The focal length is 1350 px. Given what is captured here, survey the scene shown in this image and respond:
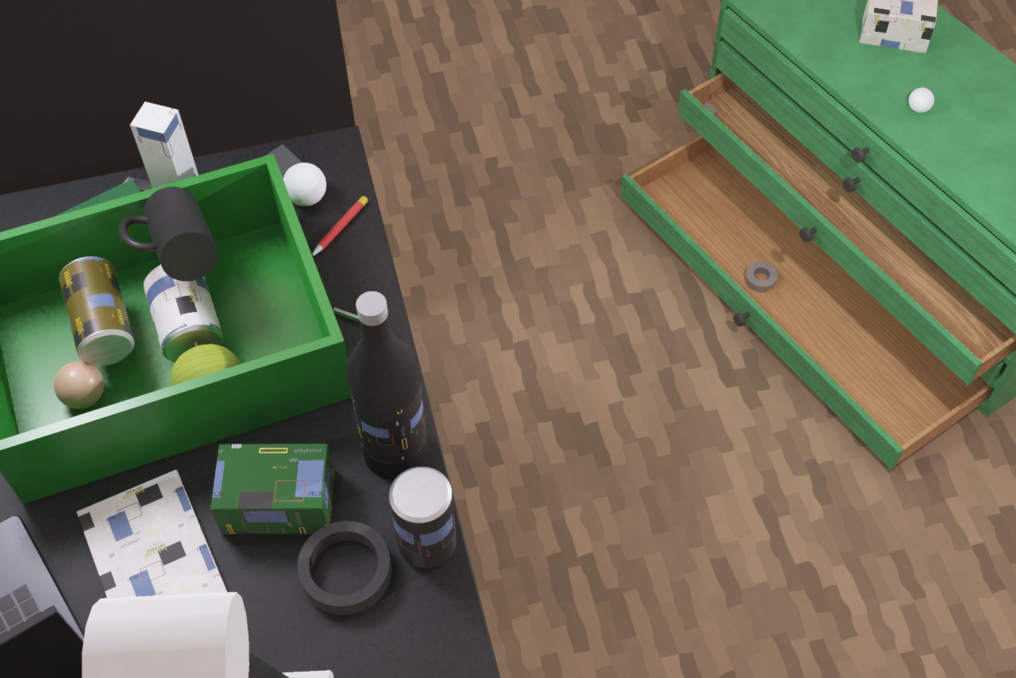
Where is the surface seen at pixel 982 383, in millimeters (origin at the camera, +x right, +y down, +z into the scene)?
(887, 84, 2526)

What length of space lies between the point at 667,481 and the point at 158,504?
1.137 metres

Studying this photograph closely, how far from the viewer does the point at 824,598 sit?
2.313 meters

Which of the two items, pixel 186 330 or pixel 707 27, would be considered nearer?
pixel 186 330

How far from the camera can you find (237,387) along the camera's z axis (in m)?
1.523

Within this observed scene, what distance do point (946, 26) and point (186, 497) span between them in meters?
1.682

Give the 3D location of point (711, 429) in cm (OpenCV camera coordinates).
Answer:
(37.7, 16.8, 249.8)

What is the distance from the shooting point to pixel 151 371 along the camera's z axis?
1646 millimetres

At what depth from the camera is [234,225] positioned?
1743 mm

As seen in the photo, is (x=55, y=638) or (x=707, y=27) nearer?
(x=55, y=638)

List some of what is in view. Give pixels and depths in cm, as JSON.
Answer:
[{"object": "can", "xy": [423, 516], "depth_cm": 140.2}, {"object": "book", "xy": [150, 542], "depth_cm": 150.9}]

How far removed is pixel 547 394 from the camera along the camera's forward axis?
2.544 m

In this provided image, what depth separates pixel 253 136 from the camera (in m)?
2.113

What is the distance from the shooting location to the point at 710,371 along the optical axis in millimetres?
2569

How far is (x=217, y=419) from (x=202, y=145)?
0.684m

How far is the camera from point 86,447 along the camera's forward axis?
1509 millimetres

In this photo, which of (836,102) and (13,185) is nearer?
(13,185)

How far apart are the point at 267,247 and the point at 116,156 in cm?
46.3
